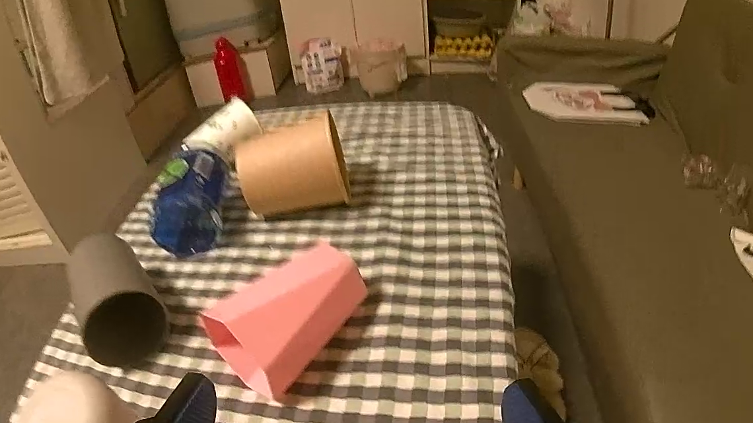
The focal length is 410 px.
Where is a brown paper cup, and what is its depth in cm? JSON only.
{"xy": [292, 169], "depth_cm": 33.0}
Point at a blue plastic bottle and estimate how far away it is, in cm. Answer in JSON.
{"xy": [186, 222], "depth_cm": 33.0}
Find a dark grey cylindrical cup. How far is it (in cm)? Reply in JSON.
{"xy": [120, 312], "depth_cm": 30.1}
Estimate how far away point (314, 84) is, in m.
1.853
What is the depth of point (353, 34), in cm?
177.3
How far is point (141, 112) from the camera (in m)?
1.549
